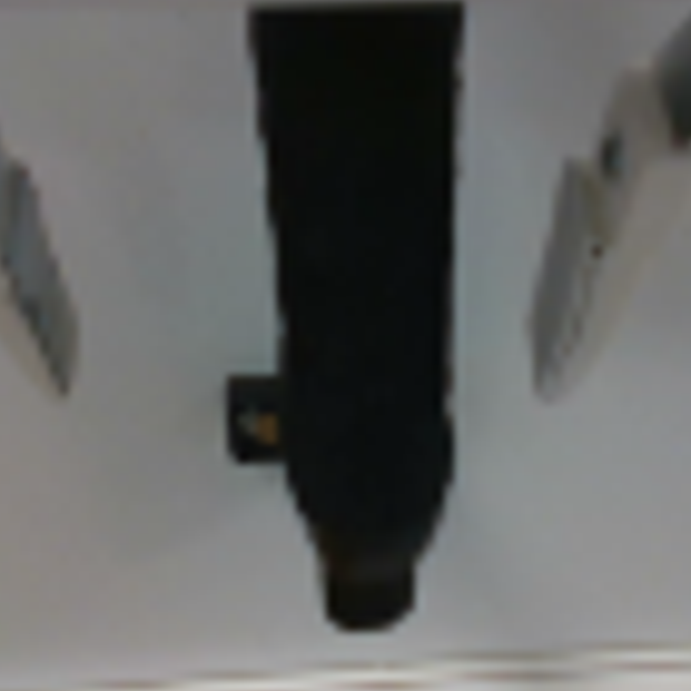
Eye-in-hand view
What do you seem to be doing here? Reaching for a dark object
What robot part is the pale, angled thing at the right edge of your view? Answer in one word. Finger
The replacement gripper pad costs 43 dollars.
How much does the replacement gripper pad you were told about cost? The replacement gripper pad costs 43 dollars.
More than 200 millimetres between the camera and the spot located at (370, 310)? No
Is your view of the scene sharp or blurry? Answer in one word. Blurry
